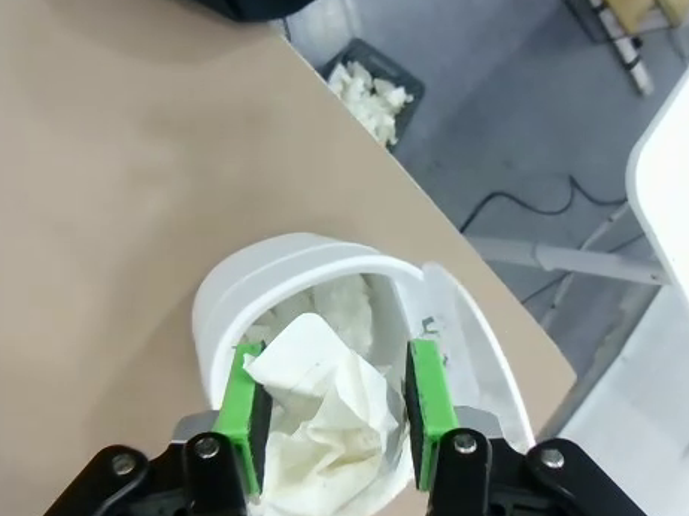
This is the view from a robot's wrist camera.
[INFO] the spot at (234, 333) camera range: 24.1cm
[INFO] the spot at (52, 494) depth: 34.4cm
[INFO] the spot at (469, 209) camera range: 143.7cm
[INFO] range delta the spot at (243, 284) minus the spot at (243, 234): -9.3cm
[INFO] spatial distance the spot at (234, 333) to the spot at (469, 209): 126.7cm
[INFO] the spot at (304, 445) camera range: 14.2cm
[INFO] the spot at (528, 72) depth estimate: 146.0cm
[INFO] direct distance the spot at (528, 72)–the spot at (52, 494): 152.7cm
